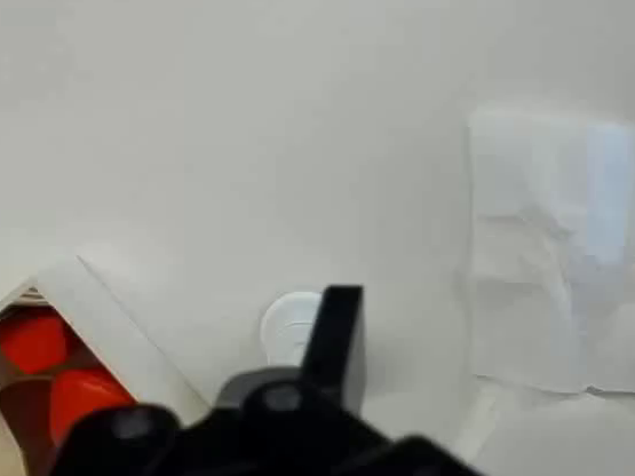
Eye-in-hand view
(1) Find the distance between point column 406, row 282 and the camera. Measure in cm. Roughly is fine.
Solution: 50
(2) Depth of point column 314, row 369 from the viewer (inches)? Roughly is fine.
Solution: 5
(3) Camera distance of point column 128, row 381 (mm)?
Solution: 466
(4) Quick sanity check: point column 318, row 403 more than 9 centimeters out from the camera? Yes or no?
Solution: Yes
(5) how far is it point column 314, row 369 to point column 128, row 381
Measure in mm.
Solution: 357
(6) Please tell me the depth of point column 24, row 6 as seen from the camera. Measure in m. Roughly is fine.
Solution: 0.49
